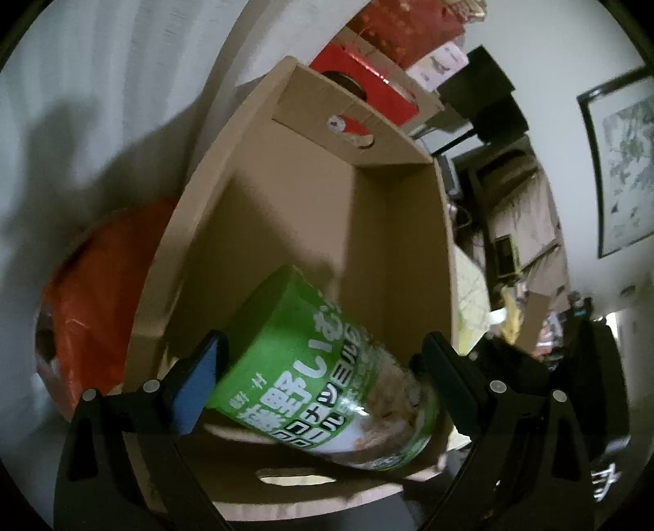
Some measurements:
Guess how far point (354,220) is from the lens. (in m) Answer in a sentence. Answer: Point (354,220) has a depth from the camera of 0.301 m.
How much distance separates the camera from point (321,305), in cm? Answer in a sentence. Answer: The depth of point (321,305) is 12.7 cm.
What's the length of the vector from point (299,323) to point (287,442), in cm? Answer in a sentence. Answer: Measured in 3D, the distance from point (299,323) to point (287,442) is 7.5 cm.
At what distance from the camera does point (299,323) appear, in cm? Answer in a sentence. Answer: Seen from the camera, point (299,323) lies at a depth of 10.9 cm.
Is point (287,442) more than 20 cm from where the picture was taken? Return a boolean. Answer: False
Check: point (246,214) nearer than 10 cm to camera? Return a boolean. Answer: False
